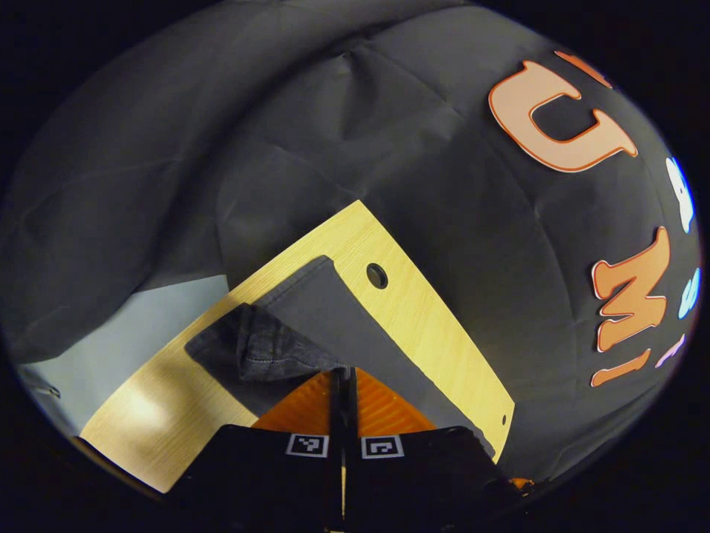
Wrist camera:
Which is farther from the spot the photo was taken from, the cloth at [345, 311] or the point at [376, 426]? Answer in a sentence.
Answer: The cloth at [345, 311] lies farther out.
Looking at this photo, what's the depth of the point at [337, 405]? I need it in centimeters. Tell me briefly.
Answer: About 9.5 cm from the camera.
Camera-to-point at [172, 303] range? I need it in centimeters. Tell me briefly.
Answer: Roughly 75.6 cm.
Does the gap between the lens and the point at [197, 263] exceed 35 cm? Answer yes or no.
Answer: Yes.
If you stretched a string from the cloth at [345, 311] straight to the point at [197, 263], how long would it be? I need it in centimeters. Tell me briefly.
Answer: Somewhere around 78.9 cm.
